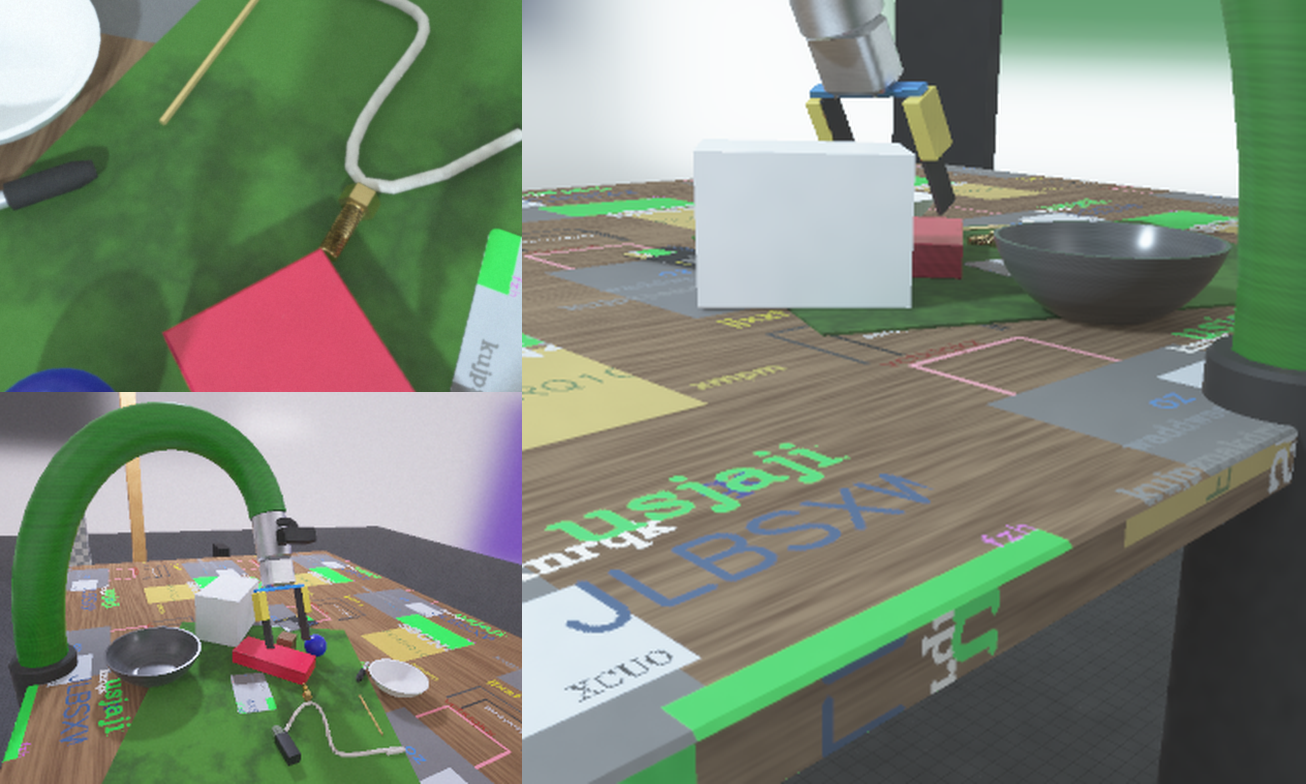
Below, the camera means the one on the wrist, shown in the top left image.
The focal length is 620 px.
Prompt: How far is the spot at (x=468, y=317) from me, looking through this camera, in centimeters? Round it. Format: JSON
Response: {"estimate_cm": 21}

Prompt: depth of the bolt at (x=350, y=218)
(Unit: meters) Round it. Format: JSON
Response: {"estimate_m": 0.22}

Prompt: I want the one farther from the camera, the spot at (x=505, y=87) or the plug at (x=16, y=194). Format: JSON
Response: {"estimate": "spot at (x=505, y=87)"}

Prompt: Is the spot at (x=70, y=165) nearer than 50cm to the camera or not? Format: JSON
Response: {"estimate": true}

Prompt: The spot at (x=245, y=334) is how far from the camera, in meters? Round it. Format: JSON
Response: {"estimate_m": 0.18}

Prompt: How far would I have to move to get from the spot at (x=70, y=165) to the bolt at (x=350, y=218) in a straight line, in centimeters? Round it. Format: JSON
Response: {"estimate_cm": 10}

